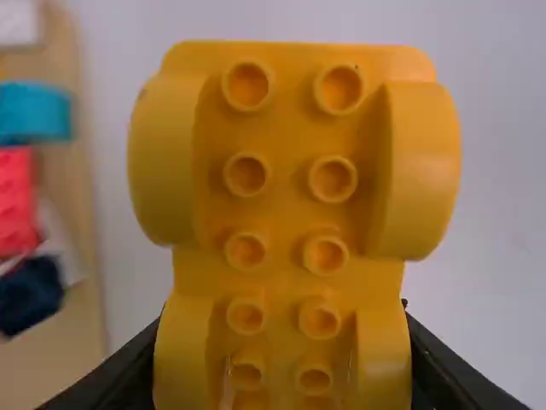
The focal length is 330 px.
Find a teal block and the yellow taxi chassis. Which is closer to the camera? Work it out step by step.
Teal block: at (34, 114), depth ≈ 20.1 cm
Yellow taxi chassis: at (290, 206), depth ≈ 7.0 cm
Comparison: 7.0 < 20.1
Closer: yellow taxi chassis
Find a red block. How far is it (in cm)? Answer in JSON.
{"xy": [14, 201], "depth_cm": 19.9}
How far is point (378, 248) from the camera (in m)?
0.07
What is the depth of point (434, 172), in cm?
6.1
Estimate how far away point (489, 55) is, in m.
0.28
